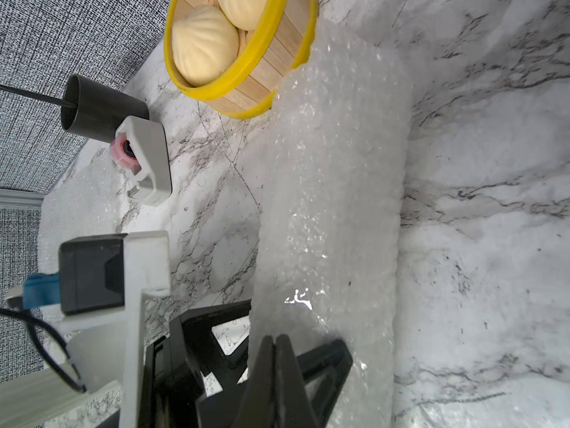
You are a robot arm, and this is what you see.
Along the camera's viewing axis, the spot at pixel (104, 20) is 37.7 cm out.
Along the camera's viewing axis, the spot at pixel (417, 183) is 19.4 cm out.
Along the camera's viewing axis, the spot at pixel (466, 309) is 17.3 cm out.
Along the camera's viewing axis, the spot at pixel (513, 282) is 16.2 cm out.
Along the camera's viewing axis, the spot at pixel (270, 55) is 21.4 cm out.
